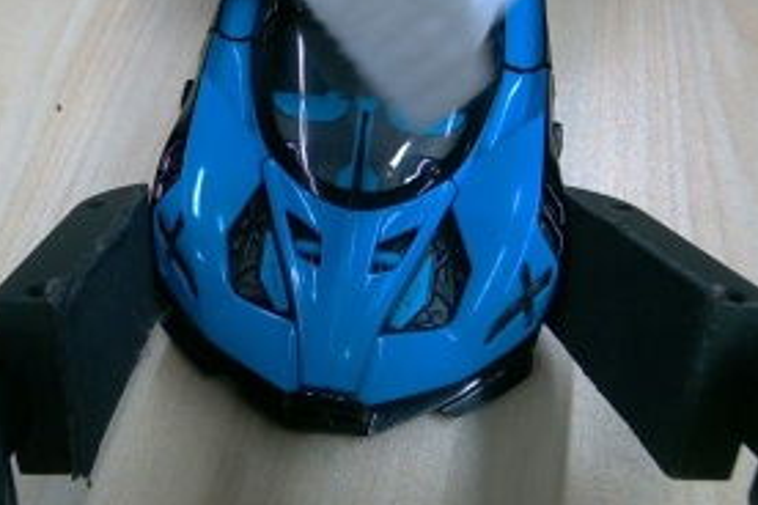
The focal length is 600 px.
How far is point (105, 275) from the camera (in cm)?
7.1
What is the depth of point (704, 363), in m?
0.061
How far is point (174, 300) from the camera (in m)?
0.089
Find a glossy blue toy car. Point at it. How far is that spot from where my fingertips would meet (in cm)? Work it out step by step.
Where the fingertips would meet: pixel (347, 223), depth ≈ 11.4 cm
Glossy blue toy car: pixel (358, 240), depth ≈ 8.5 cm
Ahead = object depth - fingertip depth = 8.5 - 11.4 = -2.9 cm
Right of the fingertips ≈ -0.1 cm
Down from the fingertips ≈ 0.1 cm
Total distance = sqrt(ahead^2 + right^2 + down^2) = sqrt((-2.9)^2 + (-0.1)^2 + 0.1^2) = 2.9 cm
